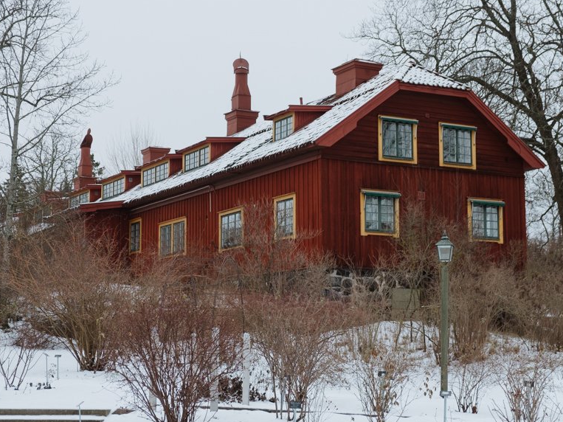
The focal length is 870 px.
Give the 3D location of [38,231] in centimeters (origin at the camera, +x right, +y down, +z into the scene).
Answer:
(-842, 70, 2999)

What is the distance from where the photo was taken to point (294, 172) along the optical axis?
81.0 ft

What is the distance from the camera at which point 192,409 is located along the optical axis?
41.4 ft

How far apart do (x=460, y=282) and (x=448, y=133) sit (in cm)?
783

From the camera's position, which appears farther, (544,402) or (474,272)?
(474,272)

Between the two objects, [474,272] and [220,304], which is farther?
[474,272]

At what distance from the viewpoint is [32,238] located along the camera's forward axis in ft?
81.3

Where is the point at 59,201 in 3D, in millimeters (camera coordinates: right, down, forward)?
(-8891, -369, 34622)

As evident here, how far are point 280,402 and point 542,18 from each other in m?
19.6

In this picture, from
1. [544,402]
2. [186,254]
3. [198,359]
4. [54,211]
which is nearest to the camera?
[198,359]

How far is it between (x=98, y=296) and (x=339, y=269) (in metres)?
7.32

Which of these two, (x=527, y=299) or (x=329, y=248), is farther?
(x=329, y=248)

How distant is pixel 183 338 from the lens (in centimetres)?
1251

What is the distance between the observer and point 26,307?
68.2ft

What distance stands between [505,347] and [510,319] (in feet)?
6.18

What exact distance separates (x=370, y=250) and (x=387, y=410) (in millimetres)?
11089

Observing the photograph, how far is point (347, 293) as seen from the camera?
76.4 feet

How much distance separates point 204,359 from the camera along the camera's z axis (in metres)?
12.5

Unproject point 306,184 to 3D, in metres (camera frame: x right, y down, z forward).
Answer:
(0.70, -0.75, 24.09)

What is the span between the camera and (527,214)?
139ft

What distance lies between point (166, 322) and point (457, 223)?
13.4 metres

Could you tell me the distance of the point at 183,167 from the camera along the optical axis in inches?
1316

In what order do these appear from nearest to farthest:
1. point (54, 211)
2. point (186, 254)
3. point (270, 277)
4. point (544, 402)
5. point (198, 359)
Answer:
point (198, 359) < point (544, 402) < point (270, 277) < point (186, 254) < point (54, 211)
